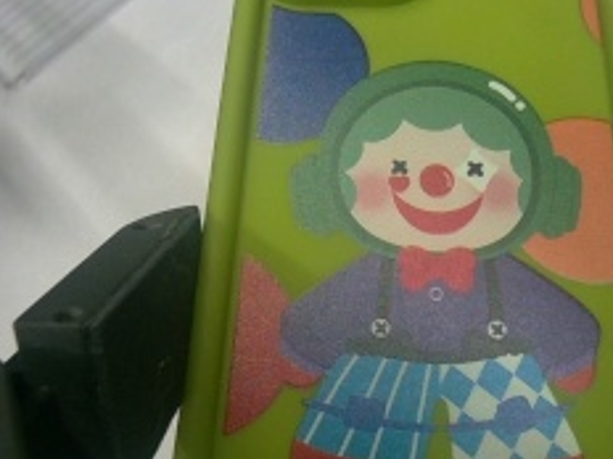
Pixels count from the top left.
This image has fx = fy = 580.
The distance between the lens and the green phone case seen at column 429, row 265 is 84 mm.
As far as I can tell, the spot at pixel column 199, row 72 is 273 mm from the camera.
In terms of distance to the camera, between the spot at pixel column 532, row 455 and the spot at pixel column 19, row 209 the larger belongs to the spot at pixel column 19, row 209.
From the viewpoint of this photo, the spot at pixel column 461, row 96 is 93 mm away.
